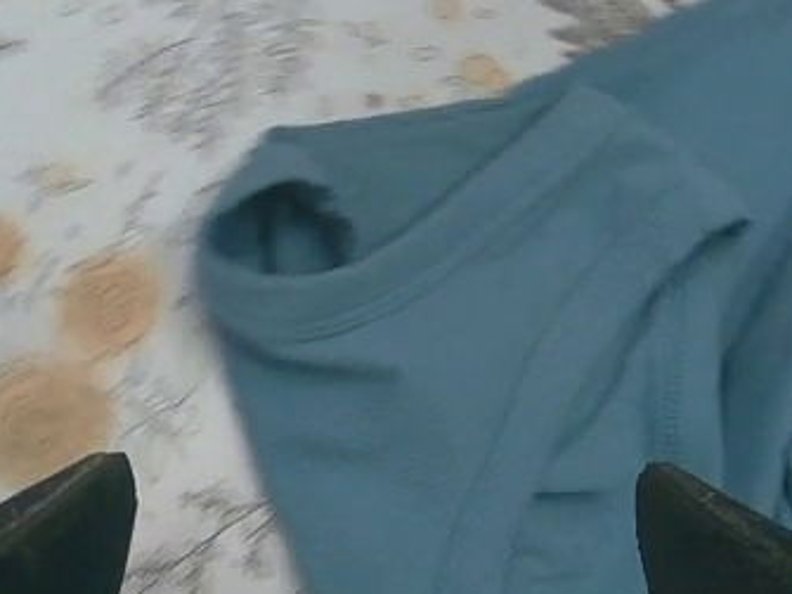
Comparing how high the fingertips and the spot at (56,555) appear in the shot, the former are higher.
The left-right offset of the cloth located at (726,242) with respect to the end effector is 10.9 cm to the right.
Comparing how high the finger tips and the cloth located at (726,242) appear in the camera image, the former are lower.
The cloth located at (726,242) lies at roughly 29.9 cm from the camera.
